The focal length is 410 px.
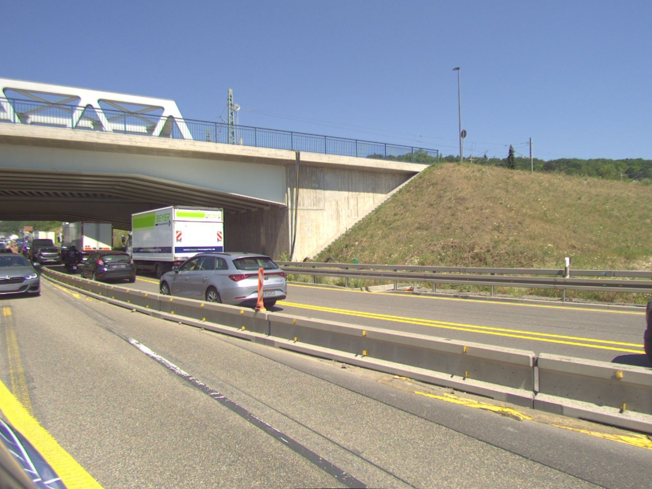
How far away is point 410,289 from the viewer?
1574 cm

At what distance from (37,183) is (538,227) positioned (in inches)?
1172

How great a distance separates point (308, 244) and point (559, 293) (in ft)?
58.7

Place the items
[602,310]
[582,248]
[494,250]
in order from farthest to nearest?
[582,248], [494,250], [602,310]

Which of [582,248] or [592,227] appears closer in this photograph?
[582,248]

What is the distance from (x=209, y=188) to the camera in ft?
86.3

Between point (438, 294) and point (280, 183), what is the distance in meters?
17.3

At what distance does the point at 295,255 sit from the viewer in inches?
1101

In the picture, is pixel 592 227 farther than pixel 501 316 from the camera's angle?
Yes

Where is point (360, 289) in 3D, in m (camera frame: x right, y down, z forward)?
(1.40, 1.77, 16.33)

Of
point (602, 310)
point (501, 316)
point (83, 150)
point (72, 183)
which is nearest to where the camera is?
point (501, 316)

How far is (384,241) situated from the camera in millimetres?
23855

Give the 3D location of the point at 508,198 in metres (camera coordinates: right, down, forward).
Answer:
(11.24, -2.73, 24.56)

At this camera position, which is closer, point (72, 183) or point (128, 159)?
point (128, 159)

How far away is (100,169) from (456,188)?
2132 cm

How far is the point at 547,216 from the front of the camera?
901 inches

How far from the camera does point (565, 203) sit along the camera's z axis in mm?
27187

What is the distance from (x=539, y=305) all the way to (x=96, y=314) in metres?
11.3

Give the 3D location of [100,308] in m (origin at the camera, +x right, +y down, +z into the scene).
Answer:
(-6.09, 1.68, 11.24)

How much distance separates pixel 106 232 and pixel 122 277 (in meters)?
24.7

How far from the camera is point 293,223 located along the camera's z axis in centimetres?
2794

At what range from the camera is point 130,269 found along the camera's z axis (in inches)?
719

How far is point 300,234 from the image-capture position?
2819cm
